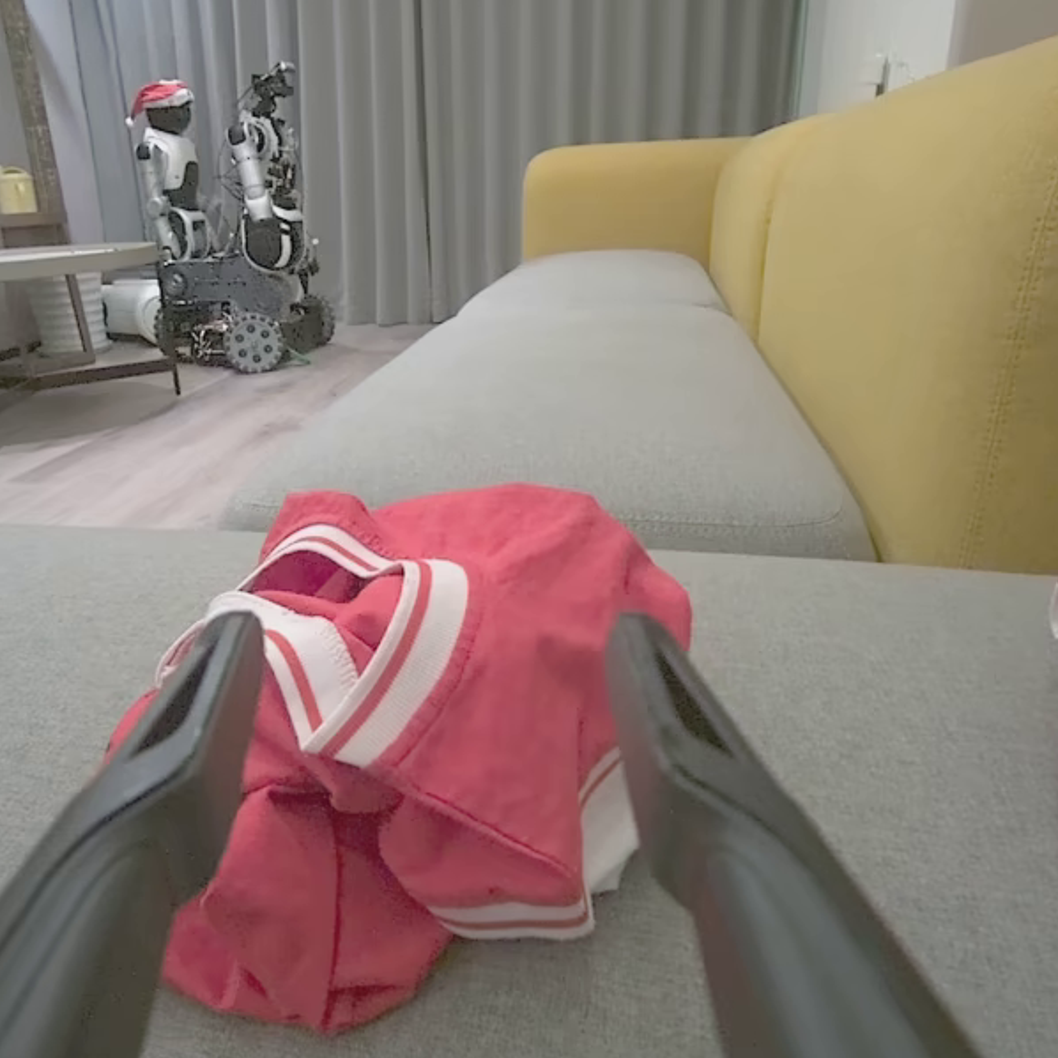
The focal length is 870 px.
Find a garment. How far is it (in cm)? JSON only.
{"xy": [432, 825], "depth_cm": 23.4}
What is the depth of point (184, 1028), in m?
0.237
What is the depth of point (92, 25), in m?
3.739
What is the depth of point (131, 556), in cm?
53.8
